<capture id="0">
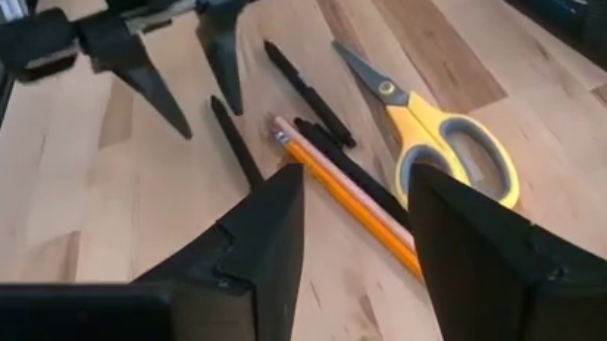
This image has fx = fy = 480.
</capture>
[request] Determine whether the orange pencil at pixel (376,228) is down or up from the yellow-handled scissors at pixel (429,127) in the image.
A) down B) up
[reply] A
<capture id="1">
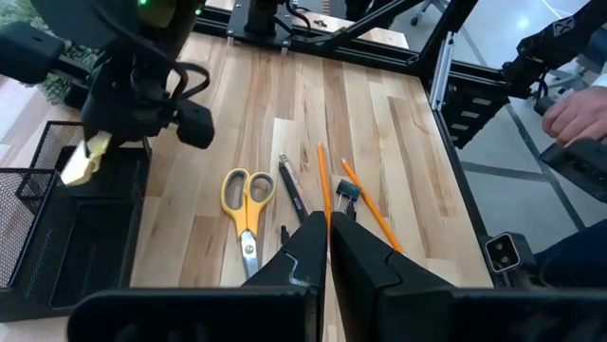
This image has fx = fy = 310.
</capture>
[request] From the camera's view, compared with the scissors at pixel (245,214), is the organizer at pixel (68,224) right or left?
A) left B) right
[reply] A
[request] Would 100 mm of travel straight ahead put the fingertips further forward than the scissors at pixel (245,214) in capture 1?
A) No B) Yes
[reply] A
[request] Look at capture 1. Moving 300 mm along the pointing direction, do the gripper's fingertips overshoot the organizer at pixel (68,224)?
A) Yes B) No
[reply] A
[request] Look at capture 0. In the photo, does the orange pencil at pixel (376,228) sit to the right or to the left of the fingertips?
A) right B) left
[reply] A
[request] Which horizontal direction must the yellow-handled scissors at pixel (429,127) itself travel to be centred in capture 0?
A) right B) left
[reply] B
